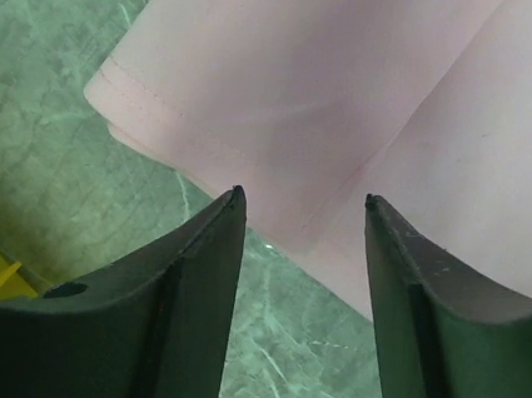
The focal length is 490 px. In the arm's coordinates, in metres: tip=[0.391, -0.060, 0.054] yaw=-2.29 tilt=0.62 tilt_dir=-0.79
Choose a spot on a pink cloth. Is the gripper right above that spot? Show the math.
Pink cloth: pixel (471, 31)
Spot straight below the gripper: (304, 166)
Offset right in the image ≈ 0.061 m
Offset up in the image ≈ 0.051 m
Image right, in the arm's axes = (cos(yaw), sin(yaw)) = (cos(-2.29), sin(-2.29)) = (-0.659, -0.752)
Image up, in the arm's axes = (-sin(yaw), cos(yaw)) = (0.752, -0.659)
Move = offset right * image right + offset up * image up = 0.061 * (-0.659, -0.752) + 0.051 * (0.752, -0.659) = (-0.002, -0.079) m
Goal = tip + move = (0.391, -0.060) + (-0.002, -0.079) = (0.389, -0.139) m
Length of the move = sqrt((-0.002)^2 + (-0.079)^2) = 0.079 m
Lined up (within 0.02 m)? 0.079 >= 0.02, so no
